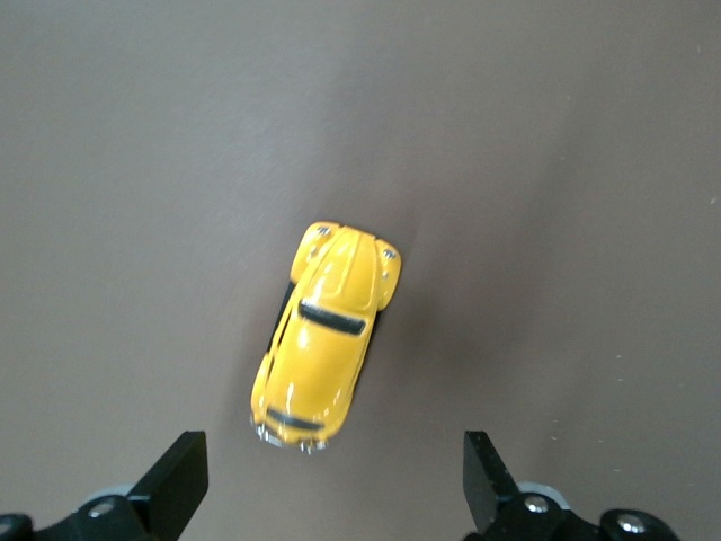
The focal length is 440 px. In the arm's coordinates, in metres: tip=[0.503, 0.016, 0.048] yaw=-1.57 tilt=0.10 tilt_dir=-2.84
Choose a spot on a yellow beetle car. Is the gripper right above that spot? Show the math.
Yellow beetle car: at (346, 269)
Going straight down, the gripper lands at: (338, 401)
Offset right in the image ≈ 0.005 m
Offset up in the image ≈ 0.058 m
Image right, in the arm's axes = (cos(yaw), sin(yaw)) = (cos(-1.57), sin(-1.57)) = (0.001, -1.000)
Image up, in the arm's axes = (-sin(yaw), cos(yaw)) = (1.000, 0.001)
Move = offset right × image right + offset up × image up = 0.005 × (0.001, -1.000) + 0.058 × (1.000, 0.001) = (0.058, -0.005) m
New position = tip + move = (0.503, 0.016) + (0.058, -0.005) = (0.561, 0.011) m
Length of the move = √(0.058² + (-0.005)²) = 0.058 m
Lined up (within 0.02 m)? 0.058 ≥ 0.02, so no
